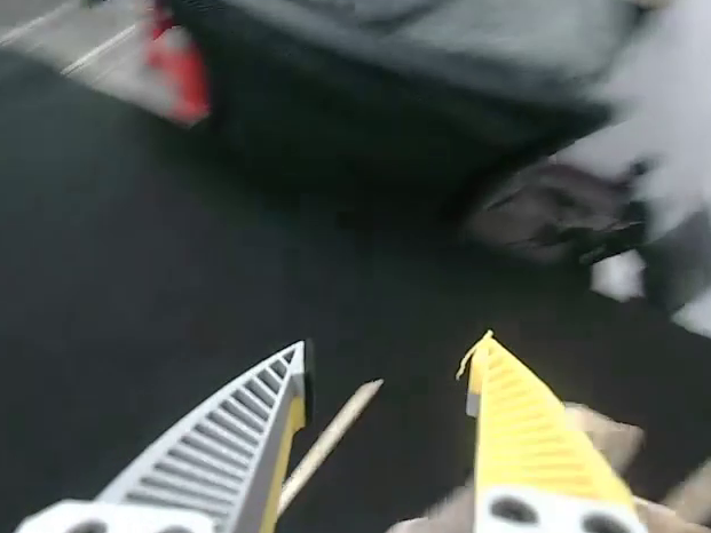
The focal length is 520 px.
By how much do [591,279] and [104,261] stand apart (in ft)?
1.284

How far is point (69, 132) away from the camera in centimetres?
41.8

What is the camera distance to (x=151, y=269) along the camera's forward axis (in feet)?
1.215

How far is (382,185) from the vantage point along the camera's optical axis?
18.11 inches

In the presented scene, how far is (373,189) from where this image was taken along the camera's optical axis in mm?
455

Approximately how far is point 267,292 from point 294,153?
14.0 cm

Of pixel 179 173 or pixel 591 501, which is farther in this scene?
pixel 179 173

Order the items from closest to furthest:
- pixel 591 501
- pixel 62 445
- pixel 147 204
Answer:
pixel 591 501 < pixel 62 445 < pixel 147 204

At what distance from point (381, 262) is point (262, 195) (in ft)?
0.369

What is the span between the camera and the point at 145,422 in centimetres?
31.7

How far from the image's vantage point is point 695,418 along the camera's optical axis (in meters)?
0.404

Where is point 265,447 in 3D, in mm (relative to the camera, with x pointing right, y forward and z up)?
(-16, 92, -32)

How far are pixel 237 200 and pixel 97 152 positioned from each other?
0.387 feet

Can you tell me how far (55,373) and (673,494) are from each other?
42.0 cm

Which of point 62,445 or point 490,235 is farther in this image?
point 490,235

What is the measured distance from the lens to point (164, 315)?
0.355 metres

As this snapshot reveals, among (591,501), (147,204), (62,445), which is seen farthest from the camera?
(147,204)

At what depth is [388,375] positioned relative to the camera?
367 mm

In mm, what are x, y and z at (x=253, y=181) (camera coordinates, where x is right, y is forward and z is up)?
(-85, 430, 71)

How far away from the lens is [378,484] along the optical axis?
12.93 inches

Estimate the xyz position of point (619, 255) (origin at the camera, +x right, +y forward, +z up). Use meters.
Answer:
(0.240, 0.480, 0.010)

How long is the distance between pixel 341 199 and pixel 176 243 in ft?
0.458
